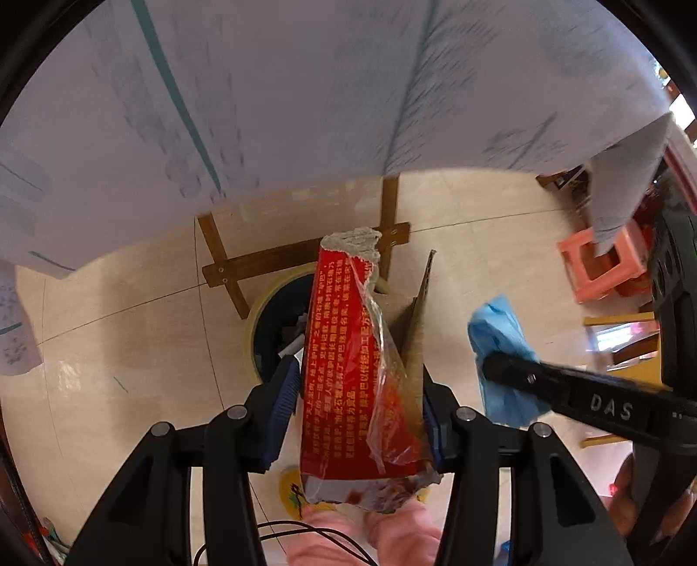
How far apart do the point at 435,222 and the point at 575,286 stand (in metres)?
0.629

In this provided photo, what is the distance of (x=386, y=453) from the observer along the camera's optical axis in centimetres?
7.9

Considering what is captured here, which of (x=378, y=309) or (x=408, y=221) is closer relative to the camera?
(x=378, y=309)

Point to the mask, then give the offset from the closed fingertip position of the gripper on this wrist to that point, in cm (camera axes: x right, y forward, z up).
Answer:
(497, 330), offset (7.9, -0.5, 1.6)

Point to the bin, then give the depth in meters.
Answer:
(255, 322), 0.354 meters

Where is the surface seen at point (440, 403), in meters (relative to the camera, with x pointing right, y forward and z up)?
(0.031, 0.081, -0.036)

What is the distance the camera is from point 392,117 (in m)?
0.101

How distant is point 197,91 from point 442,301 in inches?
25.83

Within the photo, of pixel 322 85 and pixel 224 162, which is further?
pixel 224 162

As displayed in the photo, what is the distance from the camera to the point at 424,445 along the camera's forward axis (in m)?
0.078

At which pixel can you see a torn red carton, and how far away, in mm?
(348, 361), 98 mm

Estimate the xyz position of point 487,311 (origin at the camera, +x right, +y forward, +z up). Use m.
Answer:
(0.076, 0.133, -0.009)

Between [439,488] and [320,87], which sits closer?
[320,87]

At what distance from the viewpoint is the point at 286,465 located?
0.495 metres

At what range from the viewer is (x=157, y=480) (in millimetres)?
43

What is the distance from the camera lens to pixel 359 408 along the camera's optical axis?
0.293 feet

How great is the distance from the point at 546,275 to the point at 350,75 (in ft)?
3.044

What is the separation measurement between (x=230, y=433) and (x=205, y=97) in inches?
4.28

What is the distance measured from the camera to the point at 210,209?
13.1 cm

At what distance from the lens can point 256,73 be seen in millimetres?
63

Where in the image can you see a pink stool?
(605, 265)
